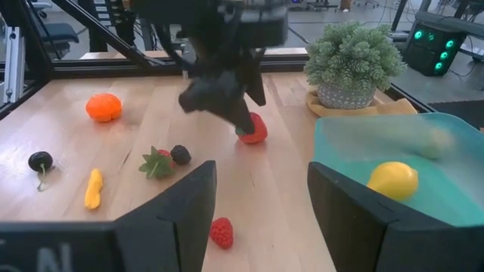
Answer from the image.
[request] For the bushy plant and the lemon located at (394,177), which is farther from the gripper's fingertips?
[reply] bushy plant
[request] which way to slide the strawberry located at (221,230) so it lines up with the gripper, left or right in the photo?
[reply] right
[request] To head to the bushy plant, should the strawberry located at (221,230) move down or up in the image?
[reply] up
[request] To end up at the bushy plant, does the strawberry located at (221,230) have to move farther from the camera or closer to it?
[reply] farther
